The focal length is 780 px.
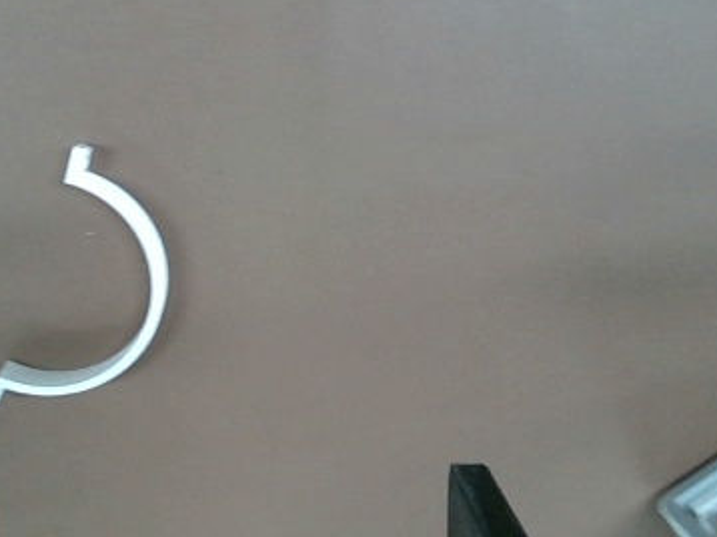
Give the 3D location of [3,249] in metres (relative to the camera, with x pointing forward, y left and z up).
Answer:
(0.521, 0.249, 0.013)

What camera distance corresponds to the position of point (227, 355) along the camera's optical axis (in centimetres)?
56.4

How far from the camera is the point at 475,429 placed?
608 millimetres

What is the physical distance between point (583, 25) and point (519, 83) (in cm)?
5.9

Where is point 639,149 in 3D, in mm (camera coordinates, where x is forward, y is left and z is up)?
(570, -199, 86)

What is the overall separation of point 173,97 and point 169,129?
22 millimetres

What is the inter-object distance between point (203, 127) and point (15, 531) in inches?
13.23

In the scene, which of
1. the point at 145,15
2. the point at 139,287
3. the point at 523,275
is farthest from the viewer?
the point at 523,275

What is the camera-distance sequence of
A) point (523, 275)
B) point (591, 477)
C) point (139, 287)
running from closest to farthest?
point (139, 287) → point (523, 275) → point (591, 477)

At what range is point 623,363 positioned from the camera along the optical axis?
0.612m

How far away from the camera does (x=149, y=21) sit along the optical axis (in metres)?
0.496

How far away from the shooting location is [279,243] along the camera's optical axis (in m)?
0.548

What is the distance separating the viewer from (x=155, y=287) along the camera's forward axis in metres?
0.534

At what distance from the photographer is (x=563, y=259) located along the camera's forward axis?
58.3cm

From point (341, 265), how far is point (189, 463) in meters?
0.187

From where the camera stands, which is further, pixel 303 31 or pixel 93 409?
pixel 93 409

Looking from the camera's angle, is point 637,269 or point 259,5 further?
point 637,269

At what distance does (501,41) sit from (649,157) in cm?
13.8

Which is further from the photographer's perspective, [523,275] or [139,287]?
[523,275]

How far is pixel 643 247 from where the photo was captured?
0.590 m

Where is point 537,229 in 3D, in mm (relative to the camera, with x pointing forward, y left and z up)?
(574, -127, 29)

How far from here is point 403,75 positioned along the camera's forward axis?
531 millimetres

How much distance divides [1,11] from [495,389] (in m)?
0.442
